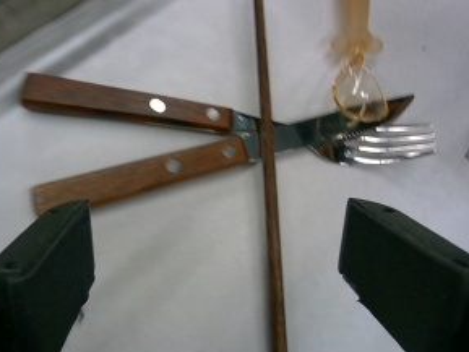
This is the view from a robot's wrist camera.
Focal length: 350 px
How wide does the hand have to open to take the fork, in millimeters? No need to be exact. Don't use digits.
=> eighteen millimetres
